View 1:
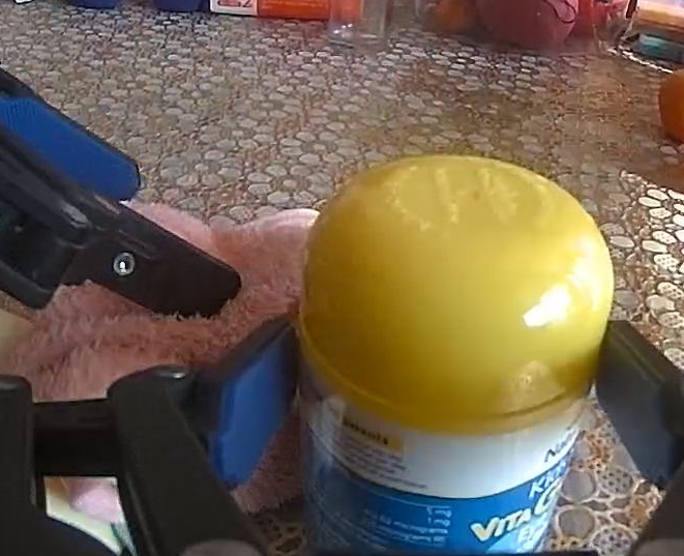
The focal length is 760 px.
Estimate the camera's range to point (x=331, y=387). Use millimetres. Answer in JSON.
{"answer_mm": 125}
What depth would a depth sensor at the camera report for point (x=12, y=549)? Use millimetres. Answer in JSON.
{"answer_mm": 60}
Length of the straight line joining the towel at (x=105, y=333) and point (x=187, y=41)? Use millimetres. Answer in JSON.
{"answer_mm": 424}
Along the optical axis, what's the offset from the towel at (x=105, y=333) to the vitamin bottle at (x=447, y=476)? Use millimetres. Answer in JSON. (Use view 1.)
{"answer_mm": -66}
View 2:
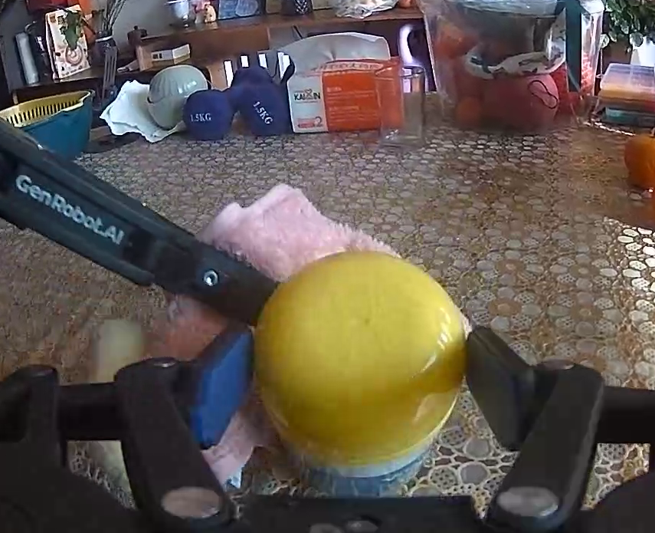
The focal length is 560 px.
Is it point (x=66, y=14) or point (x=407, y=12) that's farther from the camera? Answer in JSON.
{"answer": "point (x=66, y=14)"}
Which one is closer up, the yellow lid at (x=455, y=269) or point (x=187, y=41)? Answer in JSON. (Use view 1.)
{"answer": "yellow lid at (x=455, y=269)"}
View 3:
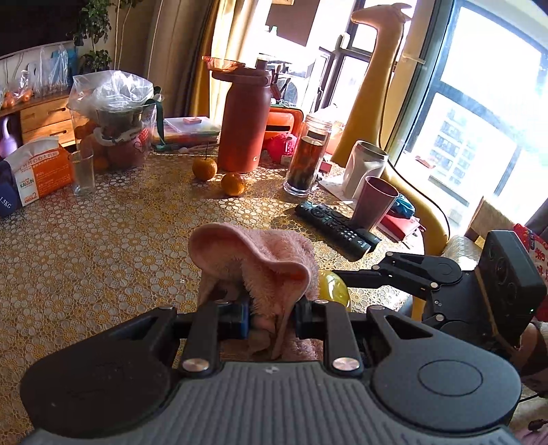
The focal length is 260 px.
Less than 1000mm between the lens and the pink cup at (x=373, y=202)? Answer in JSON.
{"answer": true}
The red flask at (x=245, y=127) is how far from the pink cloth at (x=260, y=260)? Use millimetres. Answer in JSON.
{"answer_mm": 460}
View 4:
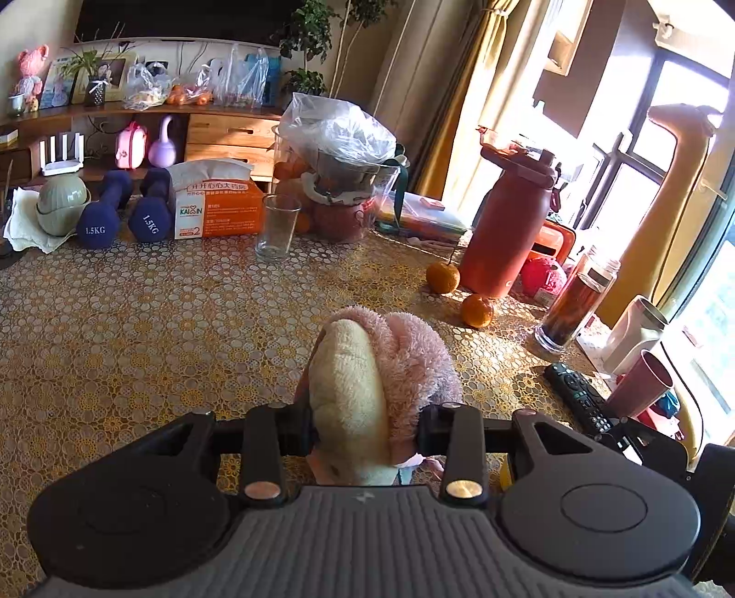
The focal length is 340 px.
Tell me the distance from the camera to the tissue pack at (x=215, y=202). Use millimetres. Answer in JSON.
{"answer_mm": 415}
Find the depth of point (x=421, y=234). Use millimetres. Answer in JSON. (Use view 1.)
{"answer_mm": 115}
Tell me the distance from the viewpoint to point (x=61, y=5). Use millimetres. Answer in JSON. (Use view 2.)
{"answer_mm": 2298}
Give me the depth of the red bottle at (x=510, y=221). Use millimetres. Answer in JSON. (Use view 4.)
{"answer_mm": 481}
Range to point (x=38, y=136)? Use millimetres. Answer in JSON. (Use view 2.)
{"answer_mm": 612}
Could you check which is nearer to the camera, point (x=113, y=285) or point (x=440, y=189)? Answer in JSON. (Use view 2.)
{"answer": "point (x=113, y=285)"}
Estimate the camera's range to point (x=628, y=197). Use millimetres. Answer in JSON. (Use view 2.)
{"answer_mm": 420}
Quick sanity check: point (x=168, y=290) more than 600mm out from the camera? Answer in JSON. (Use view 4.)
{"answer": false}
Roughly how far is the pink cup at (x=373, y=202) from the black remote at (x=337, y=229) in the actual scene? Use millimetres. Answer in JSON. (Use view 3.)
{"answer_mm": 92}
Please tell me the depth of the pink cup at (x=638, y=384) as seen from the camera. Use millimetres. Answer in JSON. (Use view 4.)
{"answer_mm": 355}
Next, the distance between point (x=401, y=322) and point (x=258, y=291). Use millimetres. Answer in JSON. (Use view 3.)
{"answer_mm": 65}
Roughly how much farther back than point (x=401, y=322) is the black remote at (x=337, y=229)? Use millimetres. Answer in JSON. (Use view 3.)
{"answer_mm": 381}
